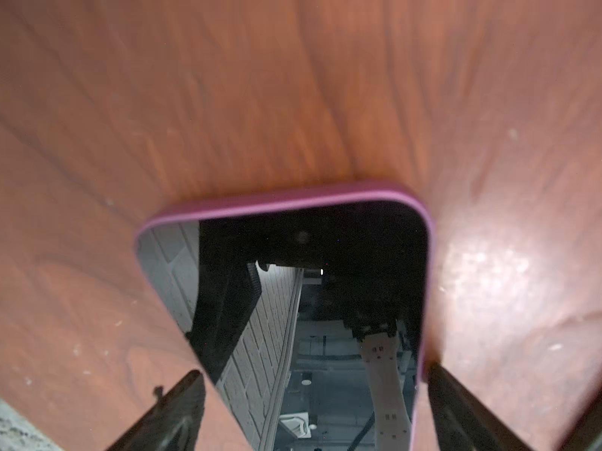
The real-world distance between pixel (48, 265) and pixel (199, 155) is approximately 72 mm.
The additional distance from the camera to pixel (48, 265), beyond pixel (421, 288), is 21 mm.
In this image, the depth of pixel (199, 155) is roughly 66 mm.
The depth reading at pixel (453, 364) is 89 mm.
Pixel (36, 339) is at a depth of 115 mm.
